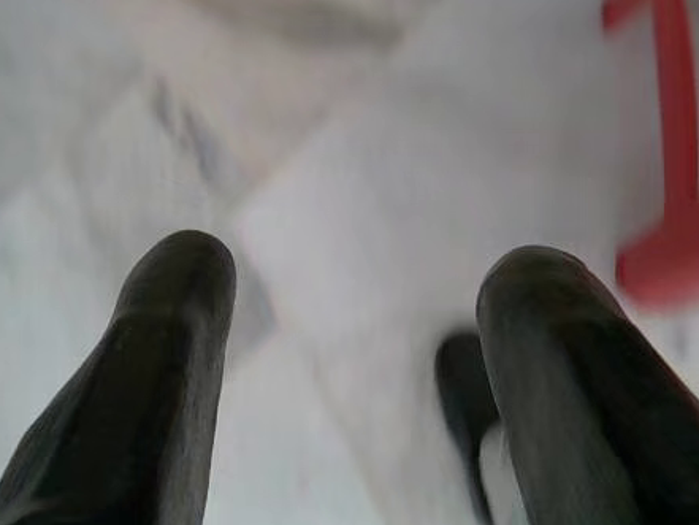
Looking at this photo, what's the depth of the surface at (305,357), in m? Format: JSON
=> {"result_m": 0.658}
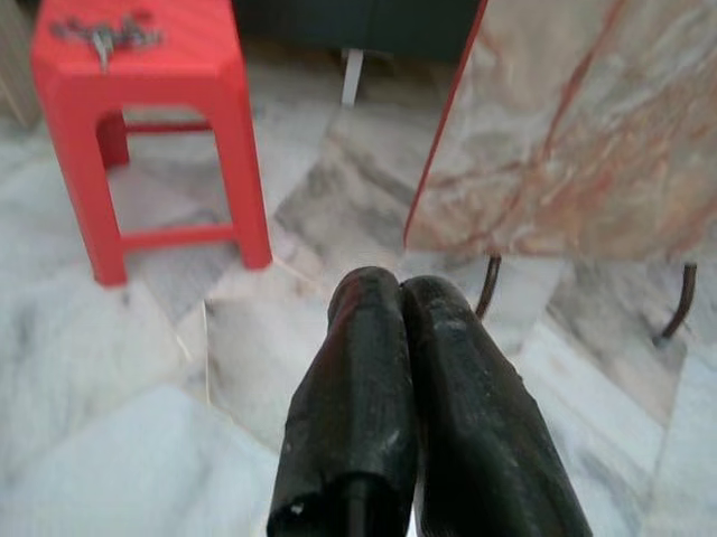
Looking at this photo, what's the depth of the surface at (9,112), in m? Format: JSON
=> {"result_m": 1.042}
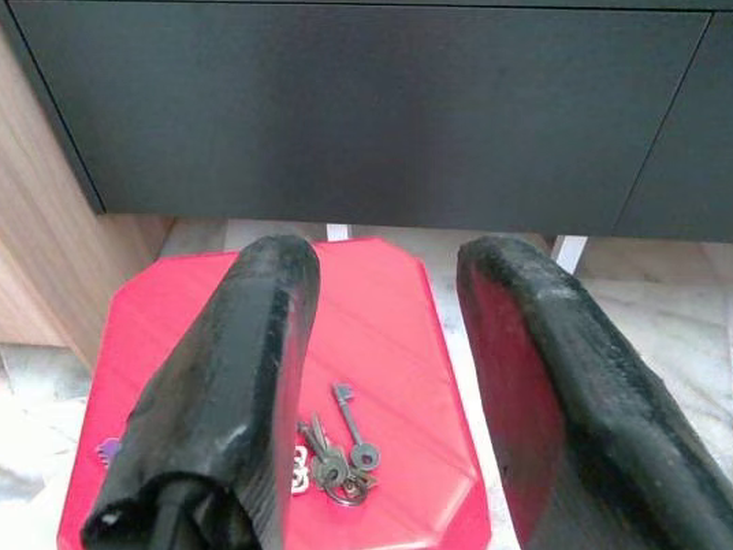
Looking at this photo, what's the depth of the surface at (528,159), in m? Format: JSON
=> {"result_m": 0.676}
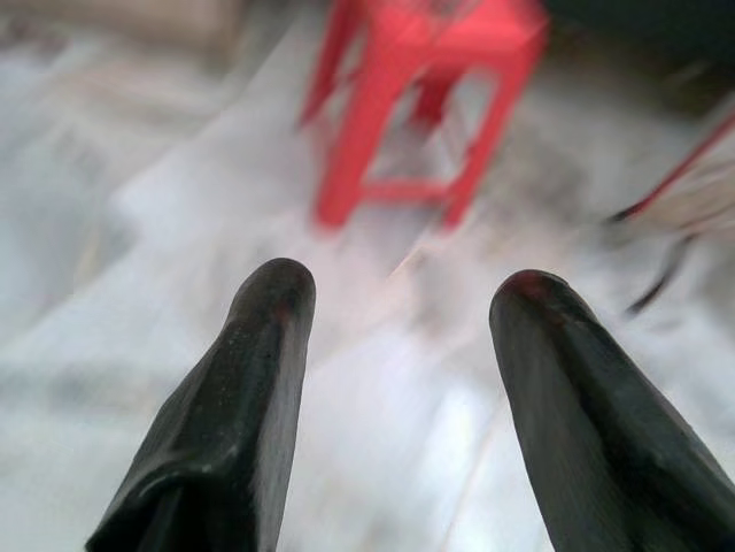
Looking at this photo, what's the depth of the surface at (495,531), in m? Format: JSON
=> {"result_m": 0.777}
